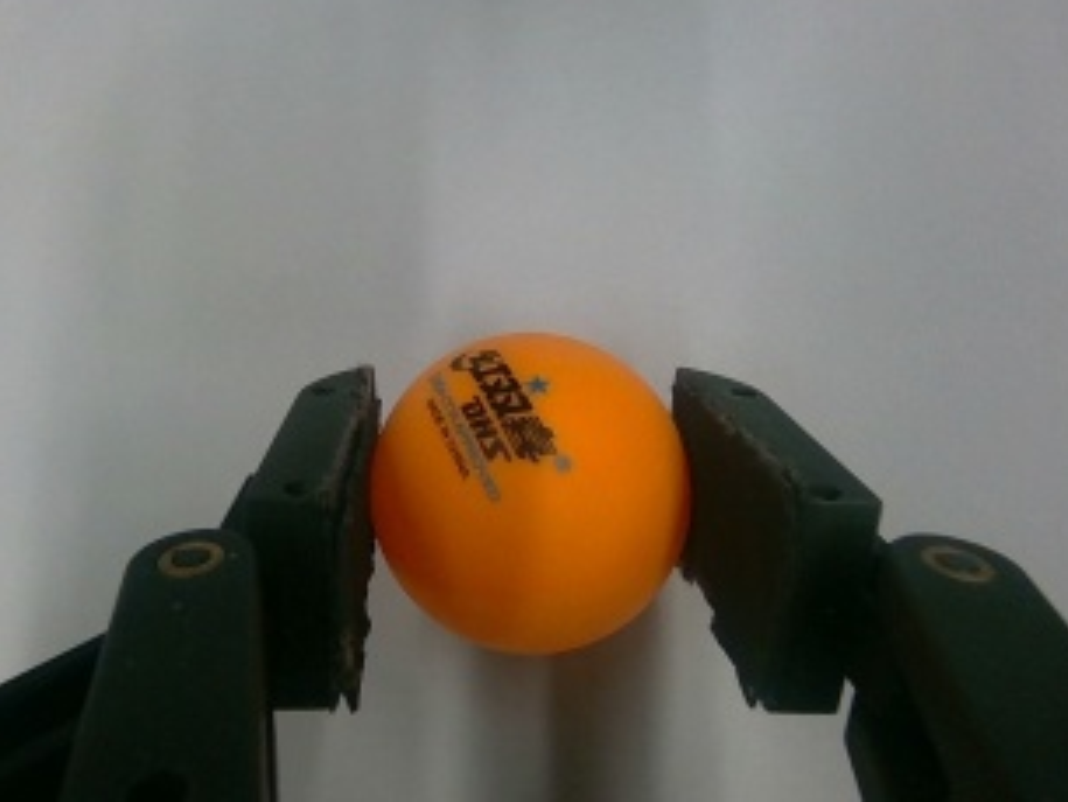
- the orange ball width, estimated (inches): 1.3
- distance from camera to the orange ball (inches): 2.8
